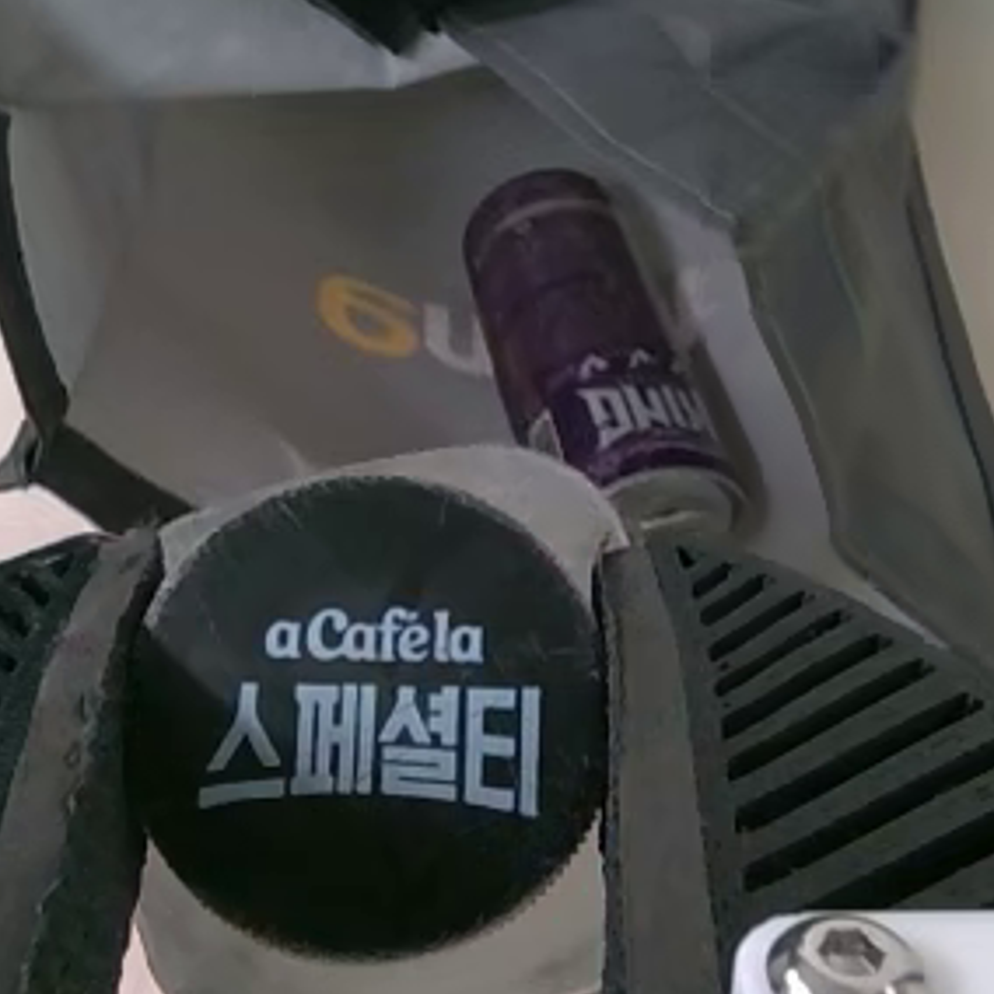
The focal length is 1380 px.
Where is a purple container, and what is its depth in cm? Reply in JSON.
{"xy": [596, 390], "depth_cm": 38.6}
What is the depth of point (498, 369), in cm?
43.7
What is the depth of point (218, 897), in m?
0.104
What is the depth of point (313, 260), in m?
0.480
